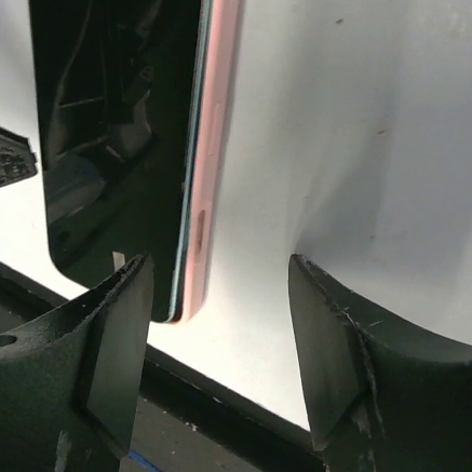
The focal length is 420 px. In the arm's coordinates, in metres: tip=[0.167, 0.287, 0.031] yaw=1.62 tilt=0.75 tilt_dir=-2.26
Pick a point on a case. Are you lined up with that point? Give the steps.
Case: at (217, 94)
Spot straight below the gripper: (244, 246)
Offset right in the image ≈ -0.007 m
Offset up in the image ≈ 0.056 m
Image right, in the arm's axes = (cos(yaw), sin(yaw)) = (cos(1.62), sin(1.62)) = (-0.049, 0.999)
Image up, in the arm's axes = (-sin(yaw), cos(yaw)) = (-0.999, -0.049)
Move = offset right × image right + offset up × image up = -0.007 × (-0.049, 0.999) + 0.056 × (-0.999, -0.049) = (-0.056, -0.010) m
Goal = tip + move = (0.167, 0.287) + (-0.056, -0.010) = (0.111, 0.277) m
Distance to move = √((-0.056)² + (-0.010)²) = 0.057 m
Lined up (within 0.02 m)? 0.057 ≥ 0.02, so no
